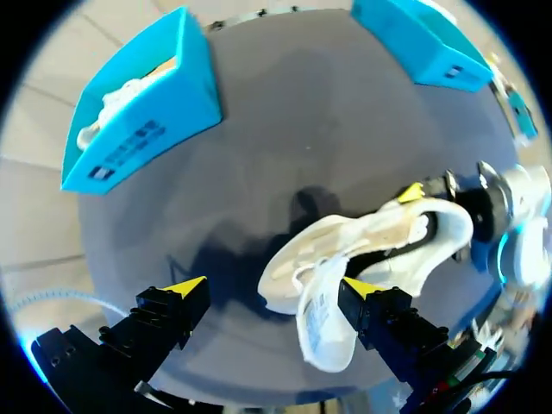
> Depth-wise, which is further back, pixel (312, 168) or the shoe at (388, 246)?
Pixel (312, 168)
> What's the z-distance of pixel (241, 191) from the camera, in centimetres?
About 26.7 centimetres
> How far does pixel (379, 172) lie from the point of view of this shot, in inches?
About 9.6 inches
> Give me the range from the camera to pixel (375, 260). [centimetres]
About 21.5 centimetres
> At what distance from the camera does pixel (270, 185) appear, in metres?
About 0.262 metres
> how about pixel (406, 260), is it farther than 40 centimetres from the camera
No
